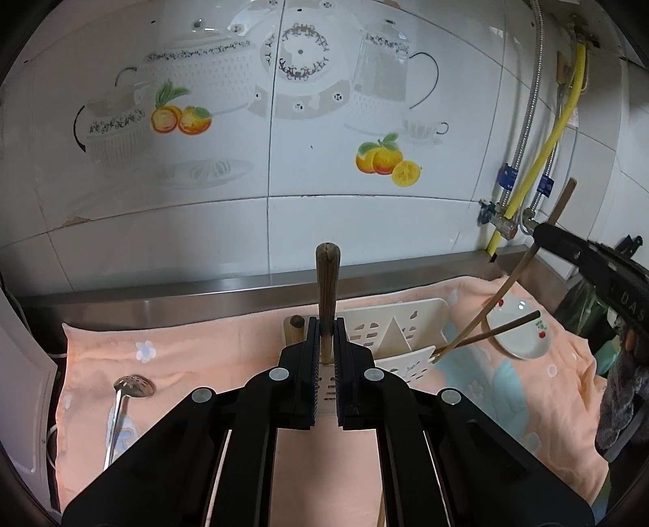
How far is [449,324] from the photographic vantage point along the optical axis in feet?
1.43

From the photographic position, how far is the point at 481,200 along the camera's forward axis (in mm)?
372

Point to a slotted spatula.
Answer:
[327, 284]

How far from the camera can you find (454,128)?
27.6 centimetres

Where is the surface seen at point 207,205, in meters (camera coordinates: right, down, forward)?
(-0.131, -0.062, 0.249)

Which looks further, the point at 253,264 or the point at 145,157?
the point at 253,264

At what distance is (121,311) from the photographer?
25.3cm

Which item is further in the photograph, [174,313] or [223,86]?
[174,313]

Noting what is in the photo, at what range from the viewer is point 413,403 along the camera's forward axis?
0.199 ft

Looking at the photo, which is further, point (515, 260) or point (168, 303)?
point (515, 260)

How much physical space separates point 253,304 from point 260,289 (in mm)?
26

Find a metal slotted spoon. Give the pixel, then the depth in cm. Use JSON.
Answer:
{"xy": [130, 385], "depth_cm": 22.6}

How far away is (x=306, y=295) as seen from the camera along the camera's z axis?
1.106 ft

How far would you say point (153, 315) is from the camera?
276mm

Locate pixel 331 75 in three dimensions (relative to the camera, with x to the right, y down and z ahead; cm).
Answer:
(0.4, -19.0, 20.2)

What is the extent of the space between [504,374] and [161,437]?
0.50 m

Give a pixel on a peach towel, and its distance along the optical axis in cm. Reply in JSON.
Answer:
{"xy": [227, 357], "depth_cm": 31.4}

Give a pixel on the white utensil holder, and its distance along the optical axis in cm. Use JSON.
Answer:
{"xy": [390, 337], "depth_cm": 28.7}

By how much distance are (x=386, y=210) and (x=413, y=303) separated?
13.1 centimetres

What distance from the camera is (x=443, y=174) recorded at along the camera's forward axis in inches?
12.53

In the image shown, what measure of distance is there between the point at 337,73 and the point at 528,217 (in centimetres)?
46.8
